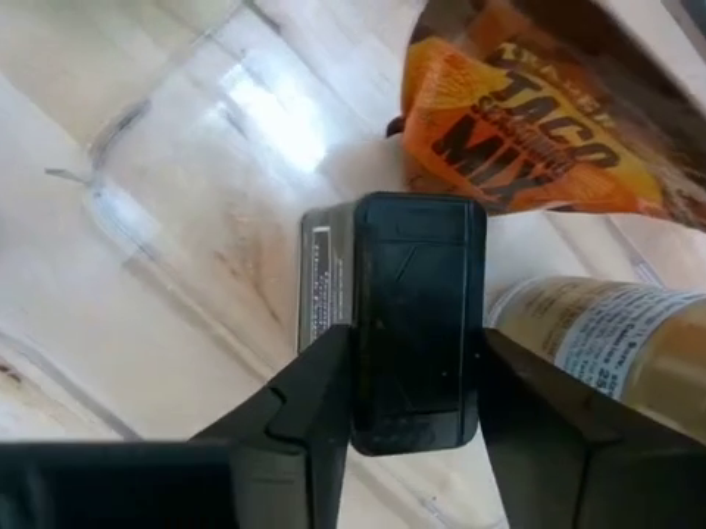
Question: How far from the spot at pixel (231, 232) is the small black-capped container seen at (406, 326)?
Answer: 10.0 cm

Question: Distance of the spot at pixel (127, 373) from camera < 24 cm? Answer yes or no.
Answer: yes

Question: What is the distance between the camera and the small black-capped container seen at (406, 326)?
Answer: 10.3 cm

